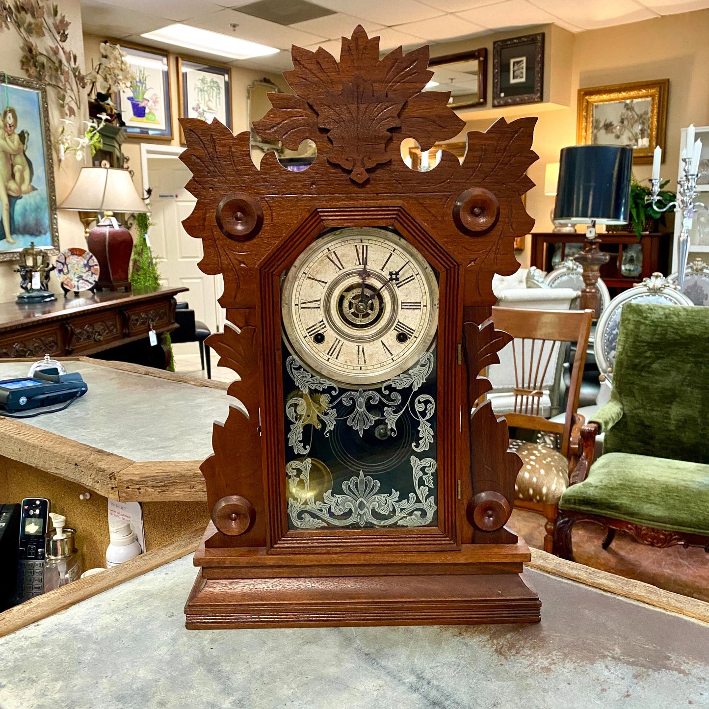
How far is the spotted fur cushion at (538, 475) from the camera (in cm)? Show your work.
Edges: (537, 443), (537, 502)
Physical size across the line of sight: about 20.9 cm
Apparent size = 502 - 443 = 59 px
Focal length: about 710 px
Distance = focal length * physical size / apparent size = 710 * 20.9 / 59 = 251.5 cm
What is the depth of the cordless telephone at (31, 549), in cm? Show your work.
Edges: (35, 497), (28, 600)
Physical size across the line of sight: about 21.0 cm
Apparent size = sqrt((35 - 28)^2 + (600 - 497)^2) = 103 px
Distance = focal length * physical size / apparent size = 710 * 21.0 / 103 = 144.8 cm
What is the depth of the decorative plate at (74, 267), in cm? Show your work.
Edges: (77, 247), (77, 292)
Physical size across the line of sight: about 25.5 cm
Apparent size = 292 - 247 = 45 px
Distance = focal length * physical size / apparent size = 710 * 25.5 / 45 = 402.3 cm
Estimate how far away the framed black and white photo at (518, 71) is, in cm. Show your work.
Edges: (517, 57), (517, 83)
Physical size across the line of sight: about 23.8 cm
Apparent size = 83 - 57 = 26 px
Distance = focal length * physical size / apparent size = 710 * 23.8 / 26 = 649.9 cm
